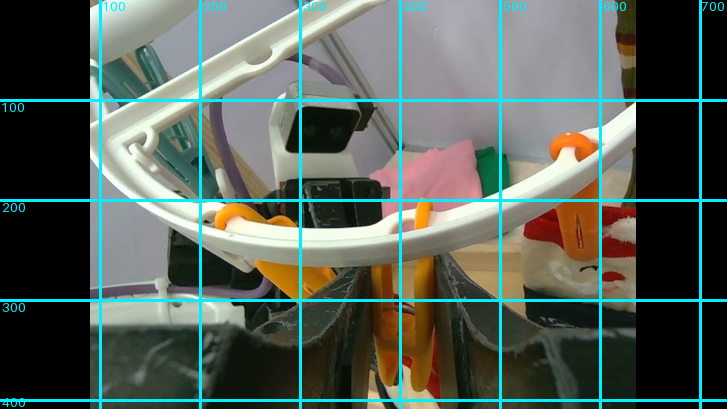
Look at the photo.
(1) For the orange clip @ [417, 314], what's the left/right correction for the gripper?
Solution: 4 mm to the right
